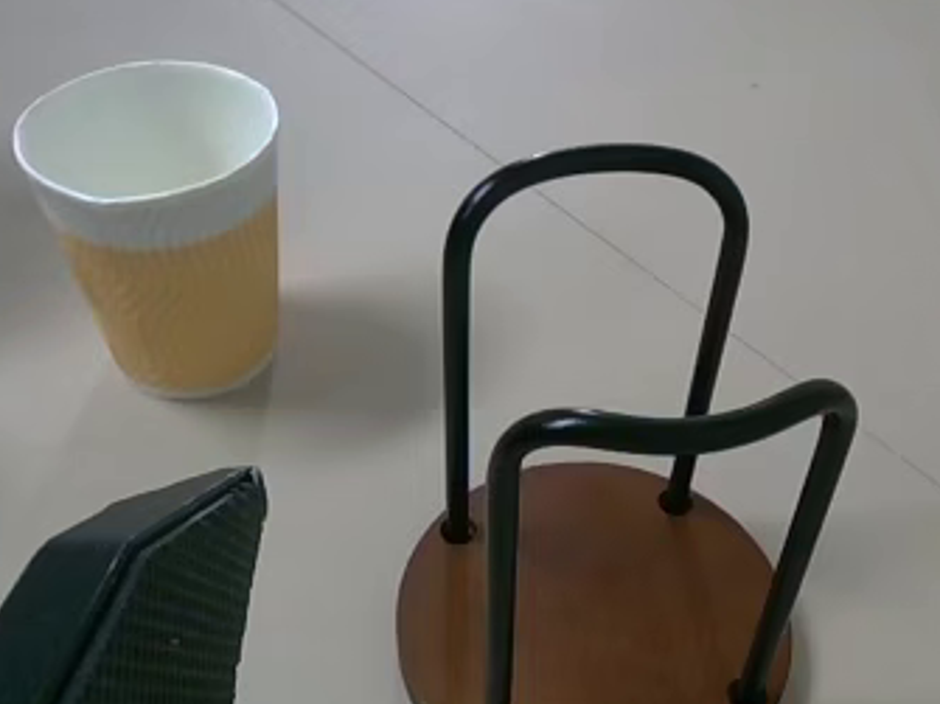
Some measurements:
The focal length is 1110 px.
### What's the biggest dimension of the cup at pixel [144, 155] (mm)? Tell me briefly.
around 99 millimeters

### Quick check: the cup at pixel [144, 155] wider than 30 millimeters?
Yep.

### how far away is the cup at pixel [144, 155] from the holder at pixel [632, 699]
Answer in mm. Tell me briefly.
Around 215 millimeters, point to point.

